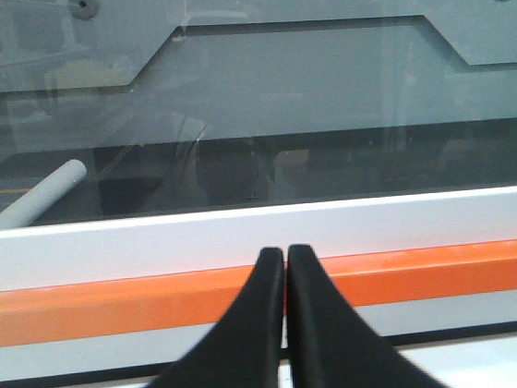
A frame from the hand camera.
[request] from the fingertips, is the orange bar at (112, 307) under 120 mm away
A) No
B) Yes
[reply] A
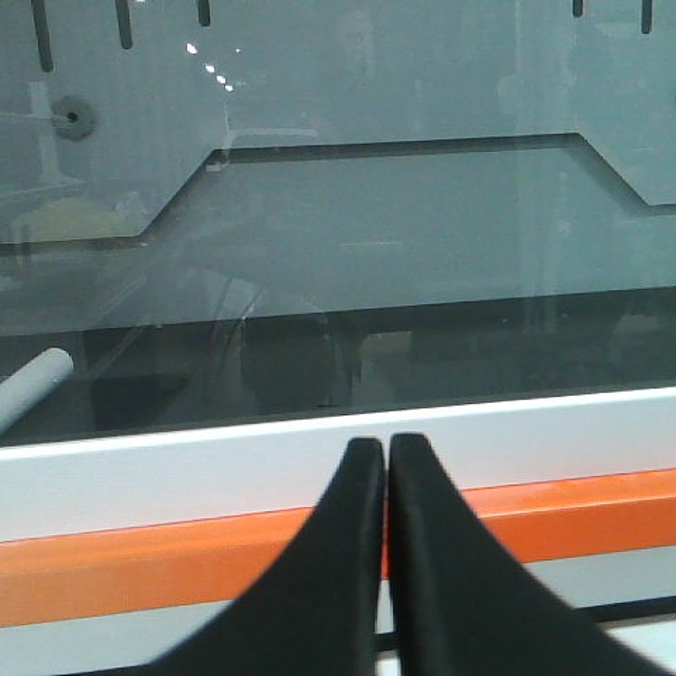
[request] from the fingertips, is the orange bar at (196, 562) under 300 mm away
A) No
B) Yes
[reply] B
